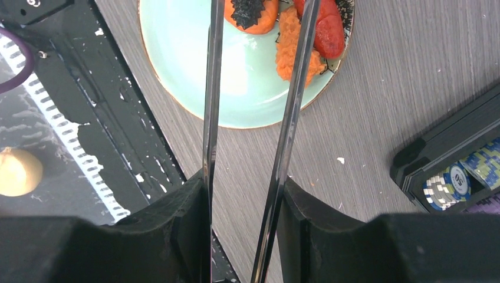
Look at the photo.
On a round trip from its current spot to the red sausage at (328, 39) and back, does the gripper's return leg head left in the camera view?

yes

Should a hand pushing the red sausage at (328, 39) toward the gripper rest on its left side, camera's view?

no

